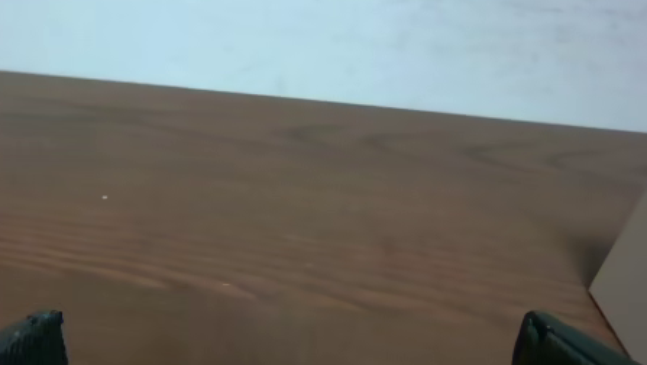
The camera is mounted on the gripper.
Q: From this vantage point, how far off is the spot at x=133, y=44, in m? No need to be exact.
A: 0.57
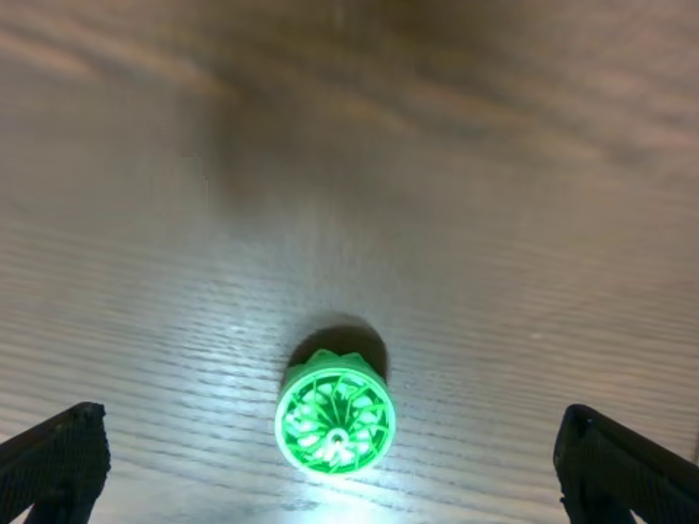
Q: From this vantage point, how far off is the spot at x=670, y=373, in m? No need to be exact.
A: 0.24
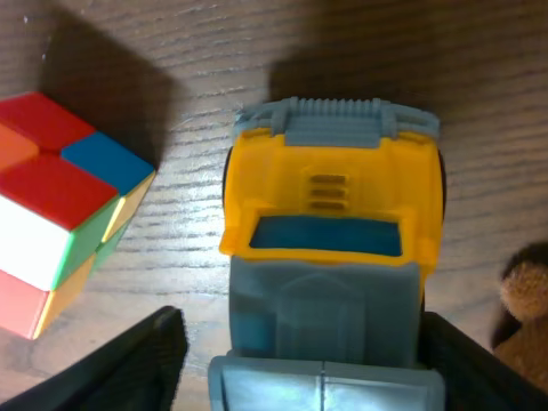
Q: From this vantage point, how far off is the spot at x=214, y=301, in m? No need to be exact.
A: 0.17
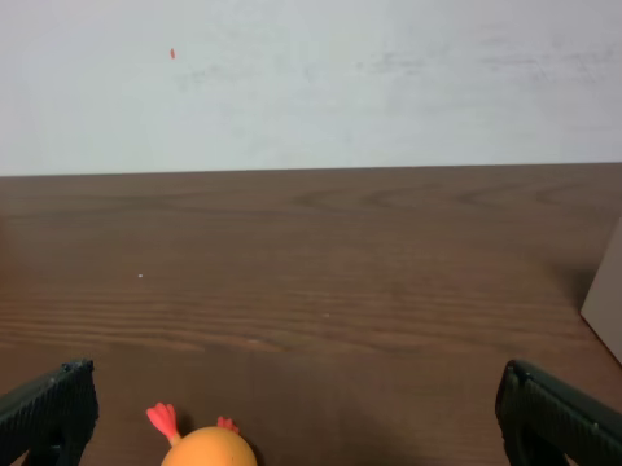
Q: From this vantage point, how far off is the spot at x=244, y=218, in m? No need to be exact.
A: 0.50
